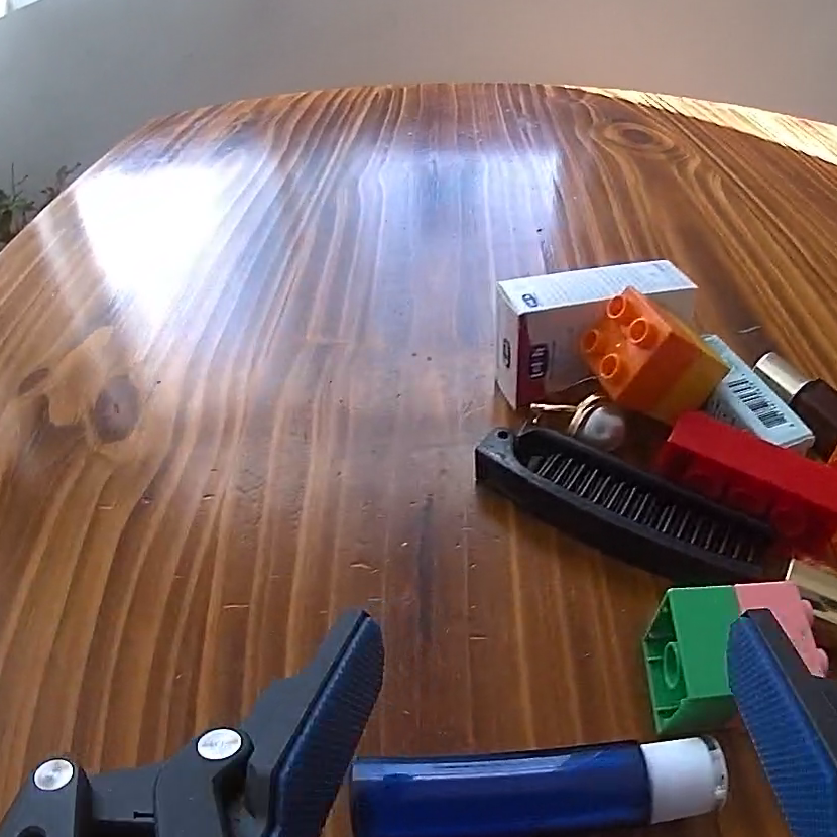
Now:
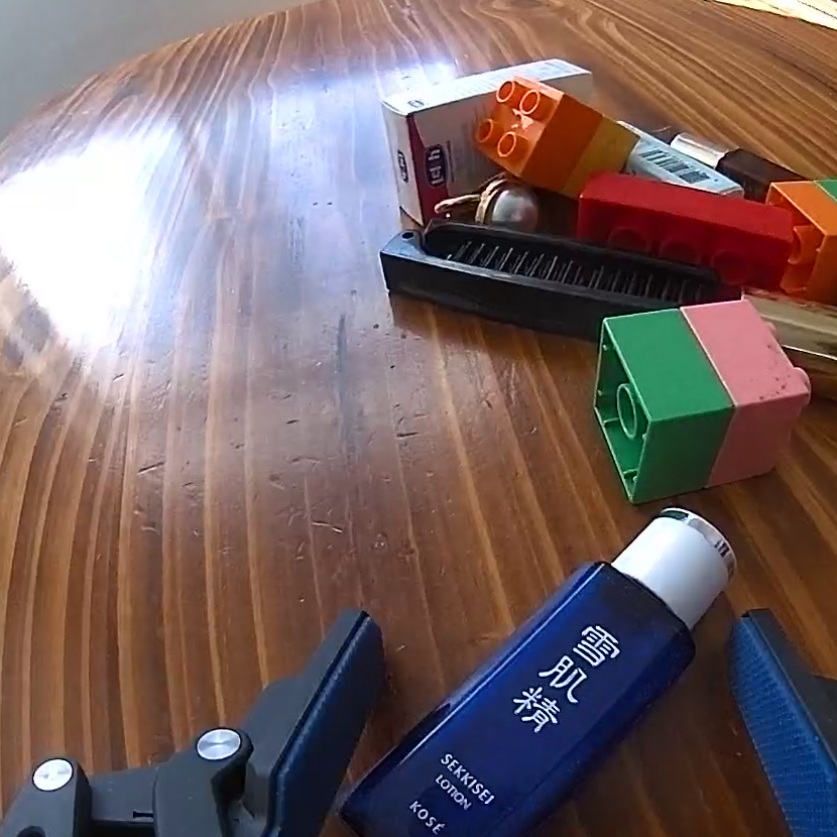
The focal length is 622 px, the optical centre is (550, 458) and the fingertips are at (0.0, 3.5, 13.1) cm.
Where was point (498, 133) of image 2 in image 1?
[603, 348]
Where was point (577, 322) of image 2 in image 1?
[641, 553]
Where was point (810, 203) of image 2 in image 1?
out of view
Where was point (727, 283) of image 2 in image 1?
[781, 536]
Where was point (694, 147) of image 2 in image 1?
[775, 369]
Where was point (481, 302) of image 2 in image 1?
[560, 516]
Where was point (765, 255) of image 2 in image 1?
[820, 516]
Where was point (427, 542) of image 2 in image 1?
[482, 738]
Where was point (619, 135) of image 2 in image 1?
[711, 369]
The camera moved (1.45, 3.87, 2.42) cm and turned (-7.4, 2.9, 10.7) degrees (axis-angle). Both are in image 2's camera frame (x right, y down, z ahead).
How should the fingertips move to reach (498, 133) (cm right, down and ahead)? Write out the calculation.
Same point in image 1: (603, 348)
Lens distortion: too large to triangulate
Estimated depth ≈ 18.4 cm
Right of the camera ≈ -1.7 cm
Down from the camera ≈ -10.7 cm
From the fingertips = (right, down, depth) − fingertips = (-1.7, -10.7, 18.4) − (0.0, 3.5, 13.1) = (-1.7, -14.2, 5.3) cm
Between the fingers? no
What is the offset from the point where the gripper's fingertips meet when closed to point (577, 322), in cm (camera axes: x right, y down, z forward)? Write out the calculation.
Same point in image 1: (641, 553)
Lens distortion: small
Corrected for the turn = (641, 553) rotated by (7.4, -2.9, -10.7) degrees = (617, 457)
Disparity in y = 457 − 322 = 135 px
Pixels from centre = 457 − 458 = -1 px
Depth = (focal length × move down − pixels from centre × move ahead) / disparity = (622 × 3.87 − (-1) × 2.42) / 135 = (2407.14 − (-2.42)) / 135 = 2409.56 / 135 = 17.8 cm
Right of the camera = (x − centre x) × depth / focal length = (577 − 550) × 17.8 / 622 = 0.8 cm
Down from the camera = (y − centre y) × depth / focal length = (322 − 458) × 17.8 / 622 = -3.9 cm
From the fingertips = (right, down, depth) − fingertips = (0.8, -3.9, 17.8) − (0.0, 3.5, 13.1) = (0.8, -7.4, 4.7) cm
Between the fingers? no
